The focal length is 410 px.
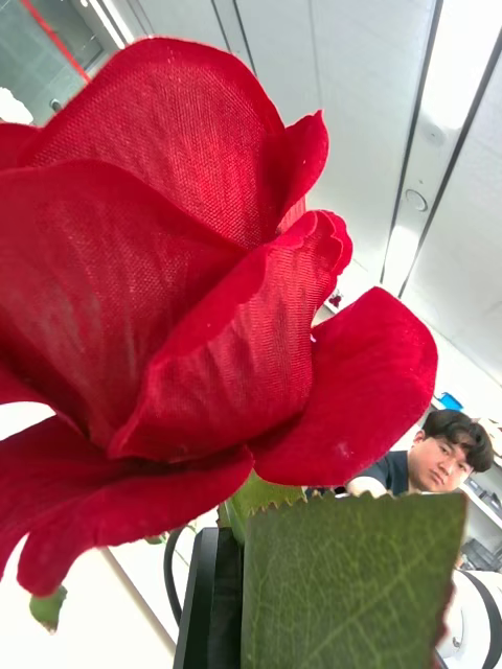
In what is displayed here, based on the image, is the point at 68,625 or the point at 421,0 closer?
the point at 68,625

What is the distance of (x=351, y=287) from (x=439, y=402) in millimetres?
1932

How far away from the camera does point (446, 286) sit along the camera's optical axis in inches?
172.78

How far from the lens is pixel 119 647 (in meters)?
0.460

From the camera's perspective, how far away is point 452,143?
271.7 cm

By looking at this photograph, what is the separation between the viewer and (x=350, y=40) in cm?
270.9

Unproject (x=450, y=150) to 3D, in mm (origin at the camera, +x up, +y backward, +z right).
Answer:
(1261, -2767, 1372)

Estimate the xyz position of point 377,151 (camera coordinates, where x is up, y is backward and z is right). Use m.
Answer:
(1.560, -3.453, 1.086)

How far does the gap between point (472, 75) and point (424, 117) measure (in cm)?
58.9

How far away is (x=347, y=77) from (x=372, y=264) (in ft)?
9.324

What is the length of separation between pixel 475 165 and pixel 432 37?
0.889 m

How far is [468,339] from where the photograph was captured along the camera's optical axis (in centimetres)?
496.4

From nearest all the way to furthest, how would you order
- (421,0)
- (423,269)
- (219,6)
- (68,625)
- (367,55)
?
(68,625) < (421,0) < (367,55) < (219,6) < (423,269)

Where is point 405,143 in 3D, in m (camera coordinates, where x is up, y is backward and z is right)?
(1.452, -3.087, 1.187)

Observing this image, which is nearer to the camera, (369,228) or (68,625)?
(68,625)

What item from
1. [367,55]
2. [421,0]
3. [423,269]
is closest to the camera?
[421,0]

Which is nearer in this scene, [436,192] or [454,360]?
[436,192]

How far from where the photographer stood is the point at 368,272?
5.845m

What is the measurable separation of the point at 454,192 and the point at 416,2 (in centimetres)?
135.3

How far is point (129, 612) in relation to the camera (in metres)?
0.509

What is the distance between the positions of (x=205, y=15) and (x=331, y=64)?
1.655 m

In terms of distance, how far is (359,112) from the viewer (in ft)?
10.614

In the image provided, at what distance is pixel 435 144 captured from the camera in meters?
2.850
